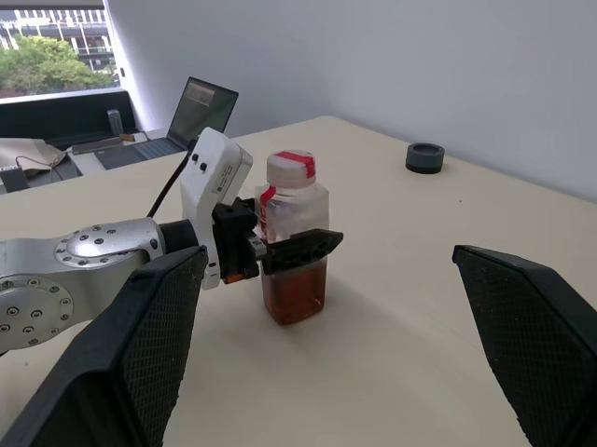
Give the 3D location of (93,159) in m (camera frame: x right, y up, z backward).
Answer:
(-0.591, 0.196, -1.084)

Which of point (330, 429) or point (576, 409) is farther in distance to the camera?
point (330, 429)

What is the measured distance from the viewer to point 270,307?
34.3cm

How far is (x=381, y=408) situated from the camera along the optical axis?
0.911ft

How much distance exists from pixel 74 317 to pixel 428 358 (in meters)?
0.275

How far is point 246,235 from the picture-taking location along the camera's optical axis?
0.263 m

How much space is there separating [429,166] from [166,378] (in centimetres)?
59.8

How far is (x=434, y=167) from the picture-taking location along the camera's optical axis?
60.4cm

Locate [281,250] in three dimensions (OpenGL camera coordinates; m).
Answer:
(-0.009, -0.019, -0.289)

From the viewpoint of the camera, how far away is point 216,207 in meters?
0.253

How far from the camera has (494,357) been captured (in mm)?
84

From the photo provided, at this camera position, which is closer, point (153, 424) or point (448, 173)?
point (153, 424)

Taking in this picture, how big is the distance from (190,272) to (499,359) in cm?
7.4

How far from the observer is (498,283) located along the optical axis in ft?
0.268

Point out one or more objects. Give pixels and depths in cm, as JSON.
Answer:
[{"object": "bottle", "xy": [296, 291], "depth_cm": 32.6}]

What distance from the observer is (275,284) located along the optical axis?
0.316 m

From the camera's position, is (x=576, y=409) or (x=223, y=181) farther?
(x=223, y=181)

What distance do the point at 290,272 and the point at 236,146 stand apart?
0.120m
